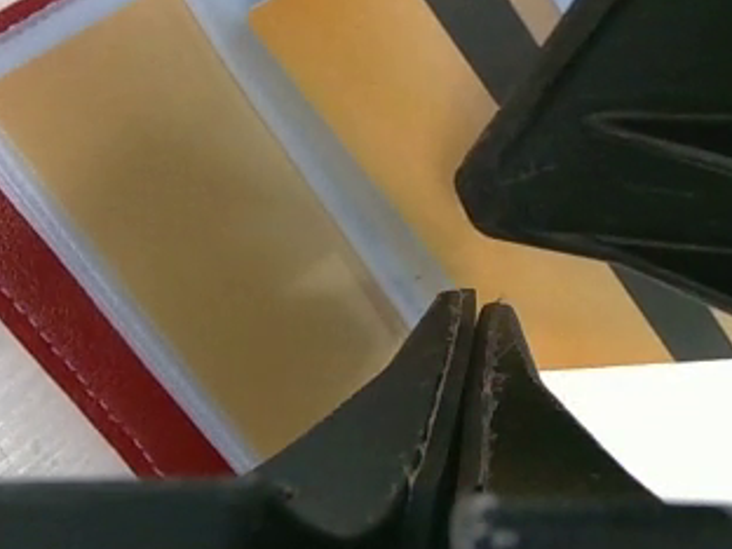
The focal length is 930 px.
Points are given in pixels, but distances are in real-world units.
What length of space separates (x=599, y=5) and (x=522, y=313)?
0.073 metres

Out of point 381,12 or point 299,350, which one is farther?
point 299,350

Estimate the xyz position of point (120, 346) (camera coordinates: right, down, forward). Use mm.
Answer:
(-40, 11, 161)

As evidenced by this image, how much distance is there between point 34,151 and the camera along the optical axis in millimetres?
151

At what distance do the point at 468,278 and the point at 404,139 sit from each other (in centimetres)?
2.9

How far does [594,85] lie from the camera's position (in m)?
0.108

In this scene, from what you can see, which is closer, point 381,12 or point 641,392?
point 381,12

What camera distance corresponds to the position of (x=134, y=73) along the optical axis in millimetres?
153

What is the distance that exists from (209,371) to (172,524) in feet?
0.430

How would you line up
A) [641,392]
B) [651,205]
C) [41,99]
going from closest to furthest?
[651,205] → [41,99] → [641,392]

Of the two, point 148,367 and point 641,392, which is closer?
point 148,367

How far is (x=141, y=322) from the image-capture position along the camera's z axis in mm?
160

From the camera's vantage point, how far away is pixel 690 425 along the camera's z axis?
0.692ft

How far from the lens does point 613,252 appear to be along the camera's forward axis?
0.126 metres

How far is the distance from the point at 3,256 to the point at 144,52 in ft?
0.126

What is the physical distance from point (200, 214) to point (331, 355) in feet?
0.110

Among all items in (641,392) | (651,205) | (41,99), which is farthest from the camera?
(641,392)

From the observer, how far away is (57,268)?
0.155 metres

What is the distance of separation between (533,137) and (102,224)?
7.4 cm

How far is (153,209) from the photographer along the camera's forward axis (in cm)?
15.7

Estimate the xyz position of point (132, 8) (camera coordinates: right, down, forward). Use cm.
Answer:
(-3.7, -4.3, 15.2)

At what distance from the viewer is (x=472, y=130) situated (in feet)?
0.447

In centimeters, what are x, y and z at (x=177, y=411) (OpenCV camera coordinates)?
(-3.1, 2.3, 16.5)
